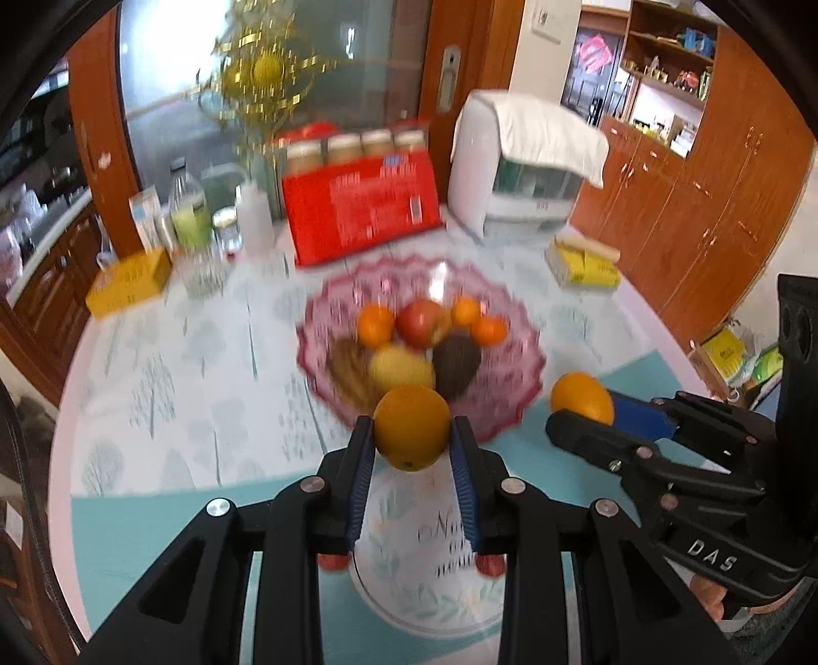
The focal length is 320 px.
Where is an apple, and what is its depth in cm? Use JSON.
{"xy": [424, 322], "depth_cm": 36.7}
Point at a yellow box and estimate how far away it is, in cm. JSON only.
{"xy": [146, 268], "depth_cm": 40.5}
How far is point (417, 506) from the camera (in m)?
0.29
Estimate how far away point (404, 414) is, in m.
0.12
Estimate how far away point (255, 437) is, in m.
0.31
